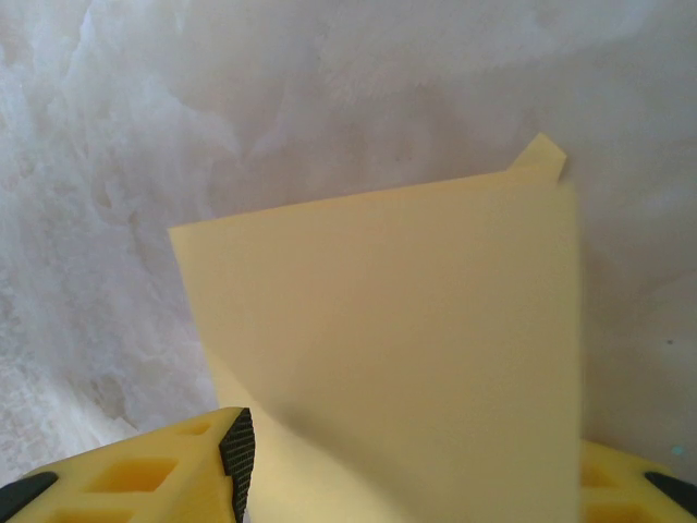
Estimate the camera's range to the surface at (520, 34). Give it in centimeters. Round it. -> 7 centimeters from the camera.
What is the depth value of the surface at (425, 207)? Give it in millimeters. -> It's 82 millimeters away.
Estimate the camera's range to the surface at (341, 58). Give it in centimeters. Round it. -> About 8 centimeters.
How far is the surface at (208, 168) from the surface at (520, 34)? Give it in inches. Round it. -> ~3 inches
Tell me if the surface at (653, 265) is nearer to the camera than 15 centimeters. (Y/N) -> Y
